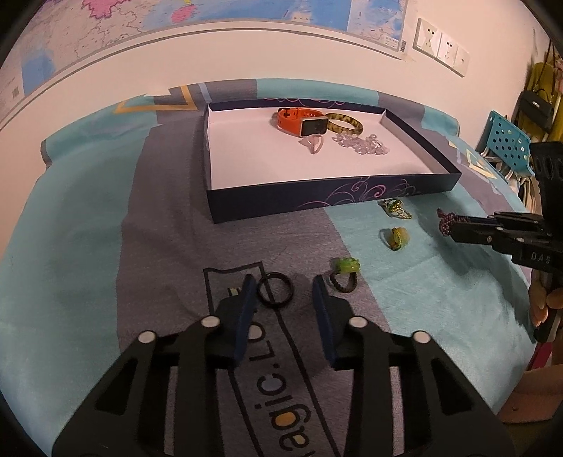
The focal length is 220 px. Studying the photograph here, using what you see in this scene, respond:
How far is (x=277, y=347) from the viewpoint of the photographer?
0.105 m

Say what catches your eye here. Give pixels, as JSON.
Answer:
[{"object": "green-stone ring", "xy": [345, 272]}, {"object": "yellow-stone ring", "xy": [396, 238]}, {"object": "gold ring", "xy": [396, 207]}, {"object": "black ring", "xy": [275, 290]}]

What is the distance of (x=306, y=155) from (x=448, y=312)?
205 mm

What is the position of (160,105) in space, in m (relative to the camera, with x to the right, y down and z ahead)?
(-0.197, -0.194, 0.265)

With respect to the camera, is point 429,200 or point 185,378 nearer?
point 185,378

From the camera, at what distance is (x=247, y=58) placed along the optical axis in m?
0.270

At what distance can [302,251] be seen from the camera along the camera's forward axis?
0.149 meters

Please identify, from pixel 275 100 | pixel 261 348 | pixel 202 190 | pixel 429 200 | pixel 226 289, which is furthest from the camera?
pixel 275 100

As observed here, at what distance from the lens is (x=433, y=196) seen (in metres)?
0.212

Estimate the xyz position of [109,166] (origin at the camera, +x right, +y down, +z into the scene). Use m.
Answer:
(-0.215, -0.075, 0.196)

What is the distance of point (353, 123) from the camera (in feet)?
0.984

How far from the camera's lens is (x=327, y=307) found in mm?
90

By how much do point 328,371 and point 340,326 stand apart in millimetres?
45

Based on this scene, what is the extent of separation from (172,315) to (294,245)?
93mm

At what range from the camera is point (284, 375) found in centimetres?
9.5

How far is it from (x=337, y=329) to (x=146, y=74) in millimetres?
403

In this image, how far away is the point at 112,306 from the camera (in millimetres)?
103

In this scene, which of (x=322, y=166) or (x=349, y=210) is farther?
(x=322, y=166)
